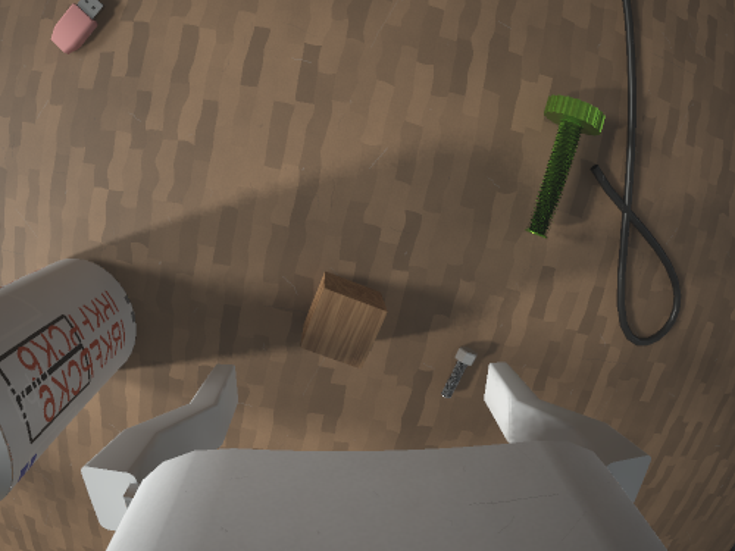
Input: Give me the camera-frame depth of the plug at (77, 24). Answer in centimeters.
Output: about 17.1 centimeters
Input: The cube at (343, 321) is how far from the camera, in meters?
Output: about 0.196 meters
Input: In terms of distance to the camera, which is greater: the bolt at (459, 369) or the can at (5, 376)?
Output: the bolt
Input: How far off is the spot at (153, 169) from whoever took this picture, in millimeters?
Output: about 200 millimeters
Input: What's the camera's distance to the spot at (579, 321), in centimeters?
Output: about 23.6 centimeters
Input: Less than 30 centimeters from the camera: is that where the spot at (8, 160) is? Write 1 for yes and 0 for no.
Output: 1
